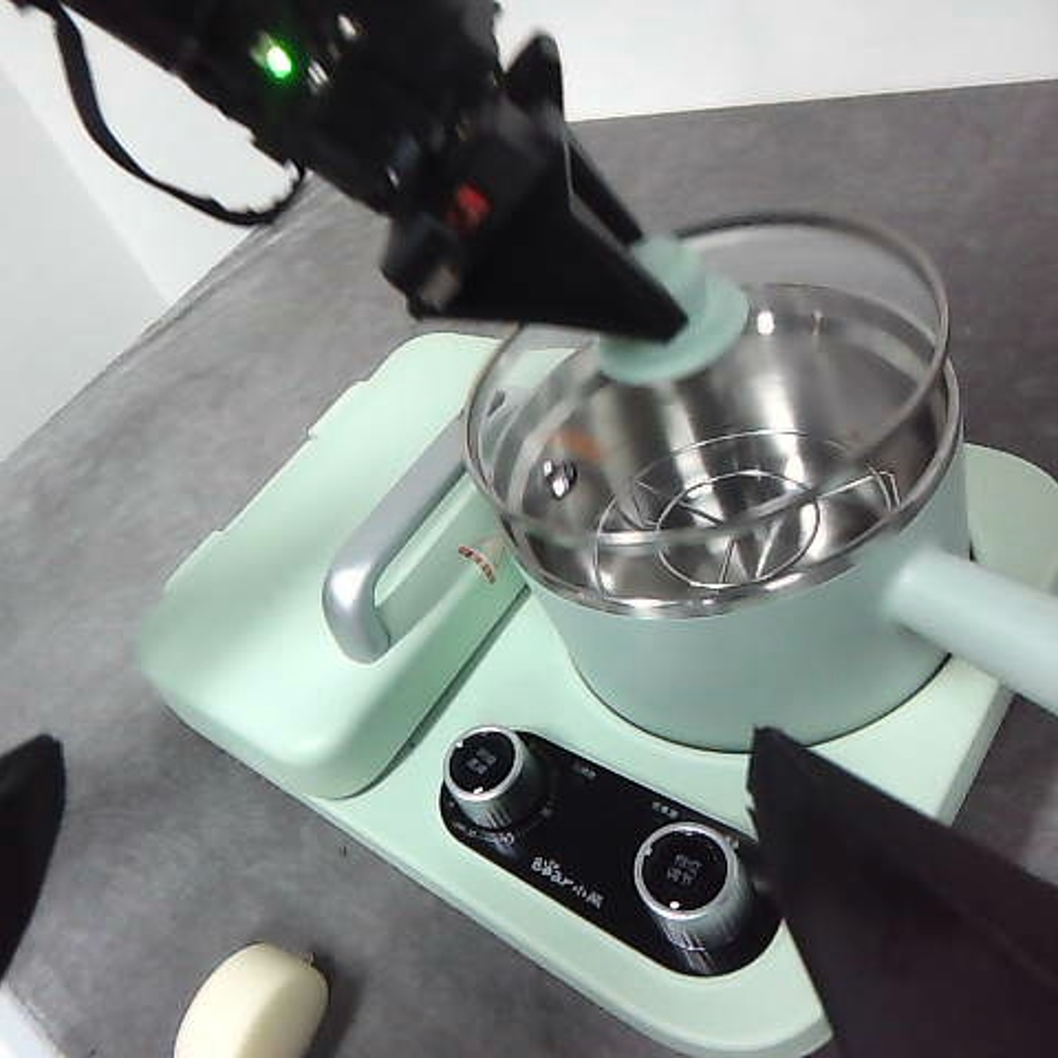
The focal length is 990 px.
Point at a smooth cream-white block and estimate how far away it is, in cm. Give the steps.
Location: (258, 1008)
Opposite edges: (192, 1000), (327, 1000)
Apparent size = 327 - 192 = 135 px
Physical size ≈ 5.4 cm
Depth = focal length · physical size / apparent size = 990 · 5.4 / 135 = 39.6 cm
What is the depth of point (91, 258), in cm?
155.1
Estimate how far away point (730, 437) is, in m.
0.327
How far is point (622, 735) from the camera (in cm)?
37.5
